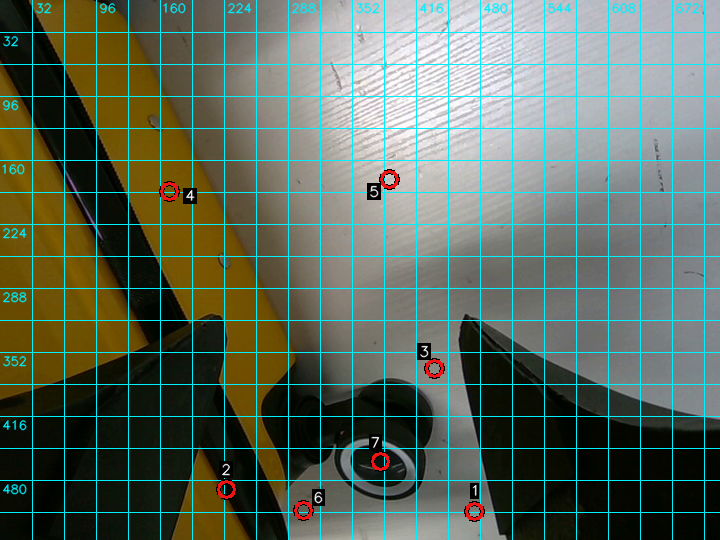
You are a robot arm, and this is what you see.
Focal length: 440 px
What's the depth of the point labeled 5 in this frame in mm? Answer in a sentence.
The camera sees the point labeled 5 at a depth of 255mm.
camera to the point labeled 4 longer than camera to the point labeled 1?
no
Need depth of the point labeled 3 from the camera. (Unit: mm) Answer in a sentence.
The picture puts the point labeled 3 at a depth of 281mm.
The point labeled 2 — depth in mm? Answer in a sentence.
The depth of the point labeled 2 is 207mm.
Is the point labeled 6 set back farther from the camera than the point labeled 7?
yes
